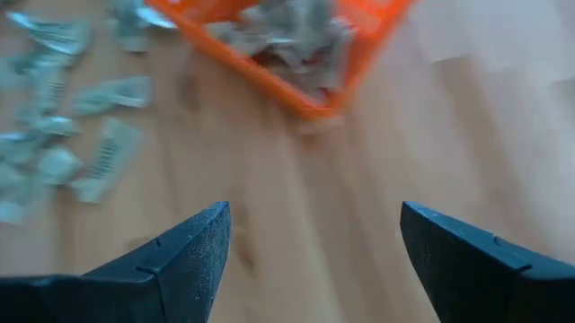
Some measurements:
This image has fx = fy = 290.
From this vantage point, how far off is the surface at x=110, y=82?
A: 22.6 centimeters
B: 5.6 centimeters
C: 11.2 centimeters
A: 22.6 centimeters
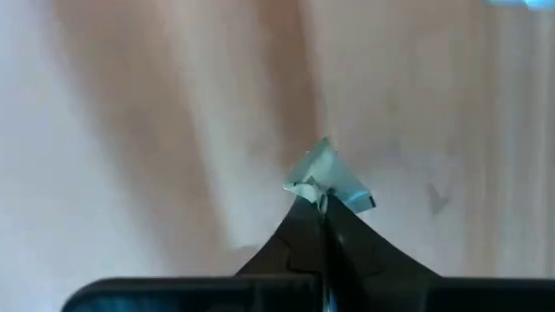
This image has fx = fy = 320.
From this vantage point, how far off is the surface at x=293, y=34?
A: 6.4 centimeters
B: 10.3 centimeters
B: 10.3 centimeters
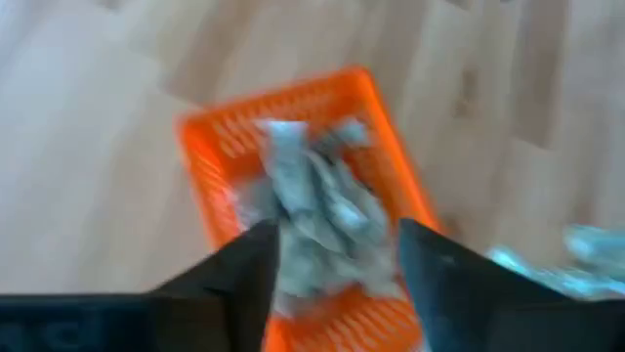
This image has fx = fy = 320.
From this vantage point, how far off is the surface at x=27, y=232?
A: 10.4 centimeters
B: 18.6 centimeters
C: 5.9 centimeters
B: 18.6 centimeters
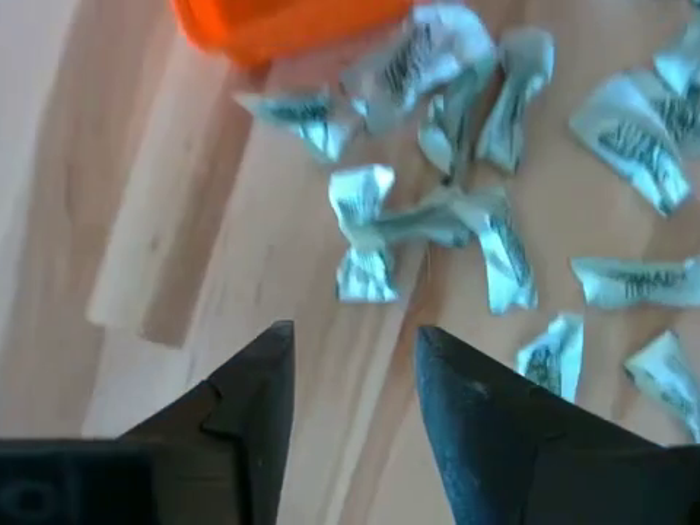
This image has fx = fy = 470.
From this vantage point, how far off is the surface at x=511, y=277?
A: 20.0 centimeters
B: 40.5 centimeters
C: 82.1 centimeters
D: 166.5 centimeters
A: 20.0 centimeters
